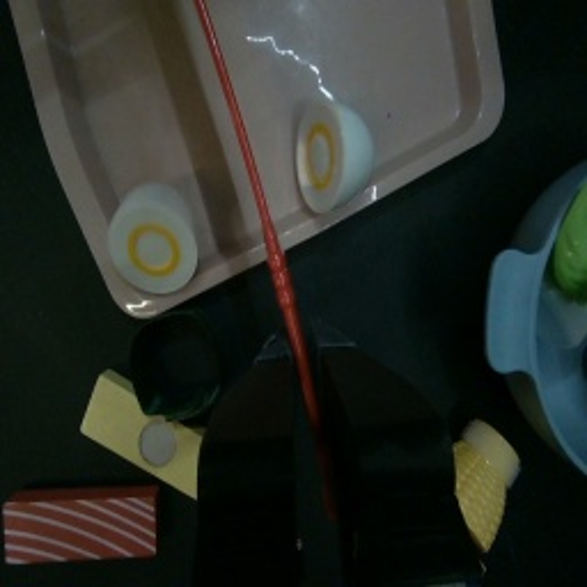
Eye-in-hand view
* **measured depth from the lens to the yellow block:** 19.3 centimetres
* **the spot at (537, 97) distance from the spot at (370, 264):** 12.2 centimetres
